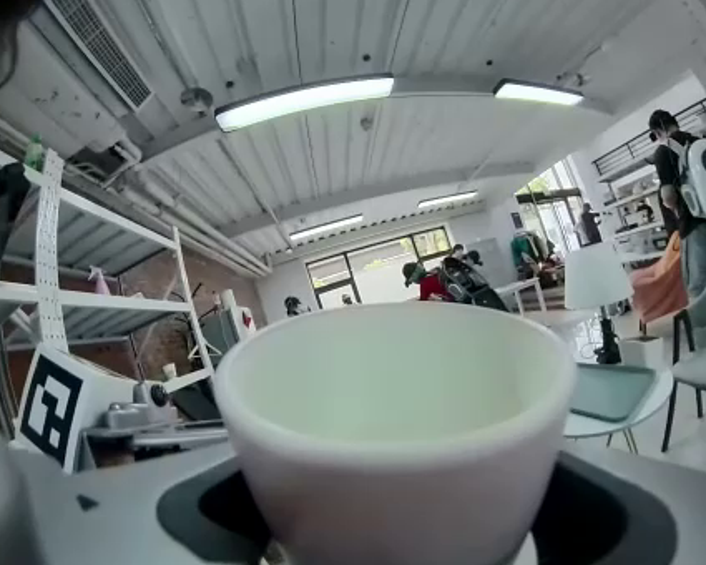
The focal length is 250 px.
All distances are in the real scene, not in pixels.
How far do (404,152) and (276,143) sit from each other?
1.593m

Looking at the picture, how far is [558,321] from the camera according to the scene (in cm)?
290.2

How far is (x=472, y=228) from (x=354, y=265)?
2.588 meters

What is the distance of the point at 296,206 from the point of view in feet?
11.984

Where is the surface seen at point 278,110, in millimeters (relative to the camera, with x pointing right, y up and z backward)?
(-523, 1155, -1551)

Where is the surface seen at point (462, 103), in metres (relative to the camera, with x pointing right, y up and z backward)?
(1.099, 1.971, -2.297)

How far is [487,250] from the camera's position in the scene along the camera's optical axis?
4.829m

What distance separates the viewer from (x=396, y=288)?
4905 millimetres

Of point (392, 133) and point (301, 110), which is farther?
point (392, 133)

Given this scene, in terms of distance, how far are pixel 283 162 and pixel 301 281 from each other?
8.619ft

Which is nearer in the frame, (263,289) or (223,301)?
(223,301)

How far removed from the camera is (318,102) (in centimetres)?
157.8

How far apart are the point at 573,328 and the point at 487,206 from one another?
11.004 feet

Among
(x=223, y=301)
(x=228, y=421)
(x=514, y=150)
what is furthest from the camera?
(x=514, y=150)

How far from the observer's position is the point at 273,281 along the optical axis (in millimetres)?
4964

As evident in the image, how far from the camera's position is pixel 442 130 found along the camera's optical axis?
8.979 feet

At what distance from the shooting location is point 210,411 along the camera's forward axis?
3.944 ft

